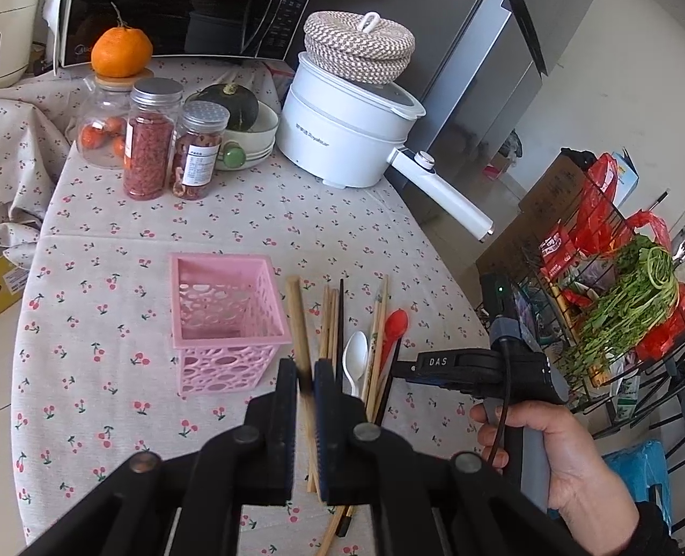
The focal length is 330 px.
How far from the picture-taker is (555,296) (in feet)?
1.546

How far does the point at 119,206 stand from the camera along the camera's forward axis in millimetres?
326

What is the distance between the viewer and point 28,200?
0.347m

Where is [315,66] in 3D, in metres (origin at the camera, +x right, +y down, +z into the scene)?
(-0.031, -0.314, 0.418)

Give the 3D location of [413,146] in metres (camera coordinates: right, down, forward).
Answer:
(0.163, -0.290, 0.678)

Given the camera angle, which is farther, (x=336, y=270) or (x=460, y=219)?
(x=460, y=219)

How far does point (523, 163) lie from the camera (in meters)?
2.413

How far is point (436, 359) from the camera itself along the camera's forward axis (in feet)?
0.851

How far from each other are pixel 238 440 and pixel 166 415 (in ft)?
0.671

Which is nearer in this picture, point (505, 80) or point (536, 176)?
point (505, 80)

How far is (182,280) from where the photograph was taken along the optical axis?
0.228 metres

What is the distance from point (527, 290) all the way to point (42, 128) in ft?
2.838

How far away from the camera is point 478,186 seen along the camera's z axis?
6.985 ft

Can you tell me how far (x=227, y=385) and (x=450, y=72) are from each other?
676mm

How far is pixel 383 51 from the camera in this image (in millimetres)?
369

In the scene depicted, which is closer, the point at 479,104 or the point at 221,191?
the point at 221,191

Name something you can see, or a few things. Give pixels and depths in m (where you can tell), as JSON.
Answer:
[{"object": "wire rack", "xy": [680, 398]}, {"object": "white electric pot", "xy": [345, 131], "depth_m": 0.463}, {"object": "pink perforated basket", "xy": [225, 372], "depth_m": 0.229}, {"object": "thick wooden chopstick", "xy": [296, 314]}]

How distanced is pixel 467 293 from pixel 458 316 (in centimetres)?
73.0
